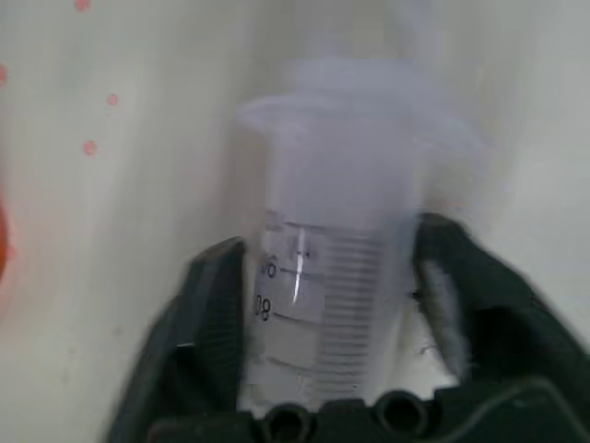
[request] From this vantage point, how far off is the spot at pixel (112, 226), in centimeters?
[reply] about 11.4 cm
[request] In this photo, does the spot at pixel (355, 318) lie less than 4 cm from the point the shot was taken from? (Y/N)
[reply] N
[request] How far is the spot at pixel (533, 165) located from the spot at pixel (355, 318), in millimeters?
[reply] about 60 mm
